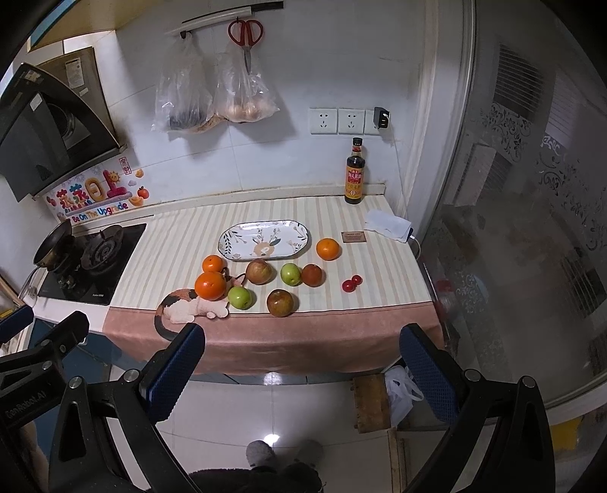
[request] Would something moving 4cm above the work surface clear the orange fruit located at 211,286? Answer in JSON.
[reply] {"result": false}
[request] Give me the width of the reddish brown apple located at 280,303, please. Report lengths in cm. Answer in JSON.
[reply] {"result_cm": 6.3}
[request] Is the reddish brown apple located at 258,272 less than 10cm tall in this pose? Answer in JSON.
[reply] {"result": true}
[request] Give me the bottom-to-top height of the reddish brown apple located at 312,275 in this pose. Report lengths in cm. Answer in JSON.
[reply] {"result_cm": 4.8}
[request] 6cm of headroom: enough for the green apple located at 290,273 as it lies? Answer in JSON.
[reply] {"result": true}
